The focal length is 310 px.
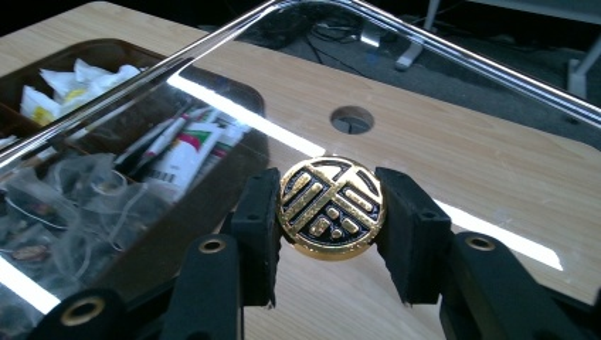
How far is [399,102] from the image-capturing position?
1.215 ft

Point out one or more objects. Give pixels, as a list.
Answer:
- clear lid (213, 106)

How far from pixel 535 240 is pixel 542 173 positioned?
0.083 metres

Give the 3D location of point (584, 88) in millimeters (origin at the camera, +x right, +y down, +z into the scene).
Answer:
(1312, -375, 1412)

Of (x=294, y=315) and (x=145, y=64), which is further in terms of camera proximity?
(x=145, y=64)

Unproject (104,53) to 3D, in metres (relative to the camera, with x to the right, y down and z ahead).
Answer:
(-0.223, -0.133, 0.349)

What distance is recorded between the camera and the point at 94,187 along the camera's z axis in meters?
0.217

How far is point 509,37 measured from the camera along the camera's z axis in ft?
5.761

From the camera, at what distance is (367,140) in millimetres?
328

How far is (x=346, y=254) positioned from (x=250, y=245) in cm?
2.6

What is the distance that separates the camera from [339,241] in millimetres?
83

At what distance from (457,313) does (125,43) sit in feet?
1.289

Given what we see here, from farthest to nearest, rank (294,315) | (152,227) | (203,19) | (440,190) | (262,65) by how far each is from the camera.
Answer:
(203,19) → (262,65) → (440,190) → (294,315) → (152,227)

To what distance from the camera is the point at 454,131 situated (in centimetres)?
33.8

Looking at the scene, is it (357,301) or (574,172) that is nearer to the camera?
(357,301)

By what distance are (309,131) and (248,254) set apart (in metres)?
0.274

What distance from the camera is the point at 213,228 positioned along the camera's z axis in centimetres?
25.4

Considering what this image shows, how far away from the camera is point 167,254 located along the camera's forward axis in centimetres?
21.3
